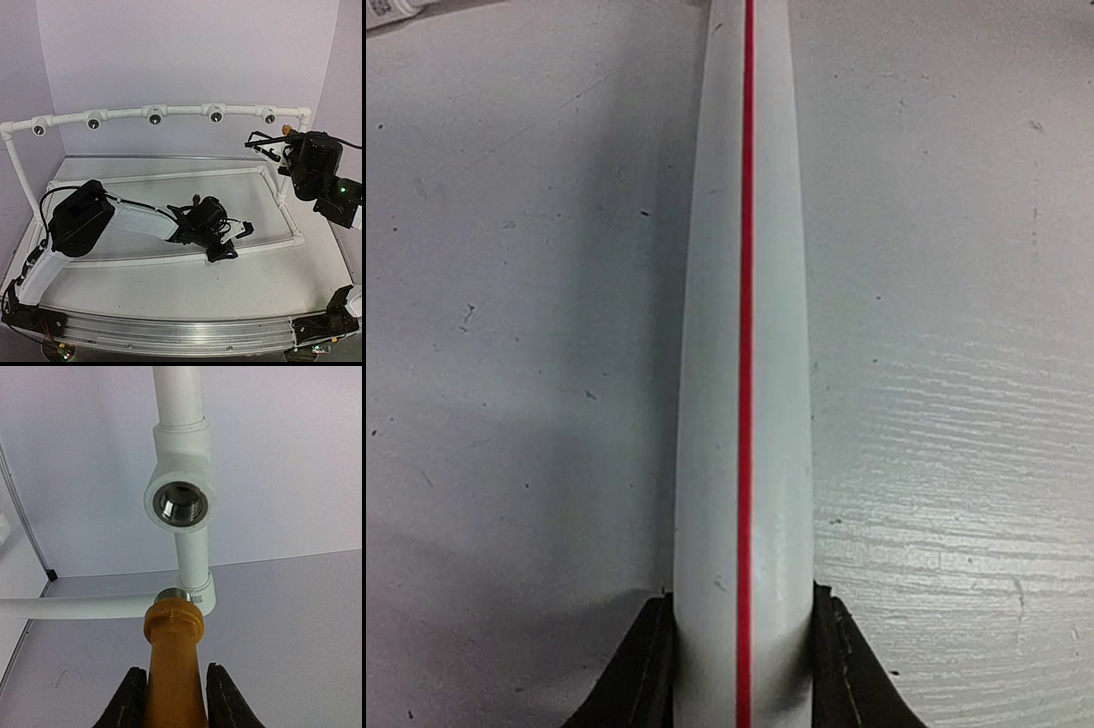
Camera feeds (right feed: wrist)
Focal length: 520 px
For this photo, is the point at x=753, y=102 or the point at x=707, y=441 closer to the camera?
A) the point at x=707, y=441 B) the point at x=753, y=102
A
For this photo, is the frame pipe at x=744, y=379 or the point at x=730, y=686 closer to the camera?
A) the point at x=730, y=686 B) the frame pipe at x=744, y=379
A
For this photo, is the point at x=409, y=179 or the point at x=406, y=404 closer to the camera?
A) the point at x=406, y=404 B) the point at x=409, y=179
A
distance from camera to the point at x=414, y=355?
A) 11.9 cm B) 6.9 cm
A
camera to the point at x=619, y=493 distance pls
A) 10.7 cm B) 22.2 cm
A
What's the as-the-crow-flies distance from the frame pipe at x=744, y=379 to the point at x=414, y=355?
A) 8.9 cm B) 18.5 cm
A
